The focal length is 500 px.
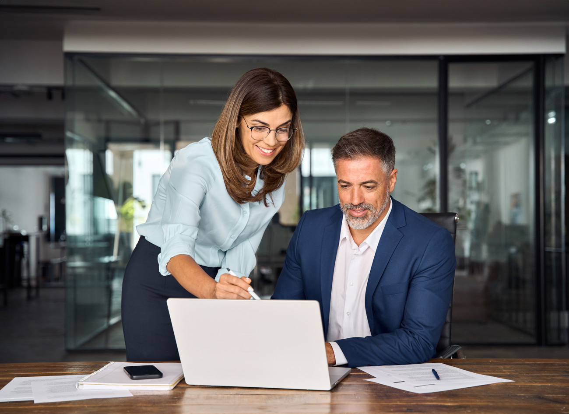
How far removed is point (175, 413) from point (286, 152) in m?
0.97

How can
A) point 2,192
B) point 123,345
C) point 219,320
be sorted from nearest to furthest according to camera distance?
point 219,320 < point 123,345 < point 2,192

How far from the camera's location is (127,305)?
169cm

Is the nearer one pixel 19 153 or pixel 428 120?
pixel 428 120

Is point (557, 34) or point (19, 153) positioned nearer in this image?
point (557, 34)

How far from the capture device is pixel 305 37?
461 centimetres

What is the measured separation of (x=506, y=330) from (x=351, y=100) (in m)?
2.68

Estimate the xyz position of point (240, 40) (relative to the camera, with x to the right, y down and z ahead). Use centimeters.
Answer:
(-40, -153, 459)

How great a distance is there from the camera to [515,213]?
191 inches

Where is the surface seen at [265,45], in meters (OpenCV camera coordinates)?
(-0.17, -1.49, 4.60)

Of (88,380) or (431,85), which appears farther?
(431,85)

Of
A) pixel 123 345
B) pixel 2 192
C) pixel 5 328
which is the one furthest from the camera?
pixel 2 192

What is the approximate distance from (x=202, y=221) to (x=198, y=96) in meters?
3.32

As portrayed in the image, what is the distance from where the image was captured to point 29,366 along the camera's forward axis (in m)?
1.34

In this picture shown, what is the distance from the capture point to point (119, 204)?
4.70 meters

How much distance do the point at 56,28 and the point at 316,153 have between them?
2.64 metres

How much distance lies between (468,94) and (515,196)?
109 cm

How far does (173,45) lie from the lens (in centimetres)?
457

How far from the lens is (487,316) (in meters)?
4.88

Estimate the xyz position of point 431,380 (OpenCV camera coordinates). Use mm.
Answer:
(350, 415, 1193)

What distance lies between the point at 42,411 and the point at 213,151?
880mm

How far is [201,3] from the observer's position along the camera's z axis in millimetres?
4043

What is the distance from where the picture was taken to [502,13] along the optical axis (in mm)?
4316
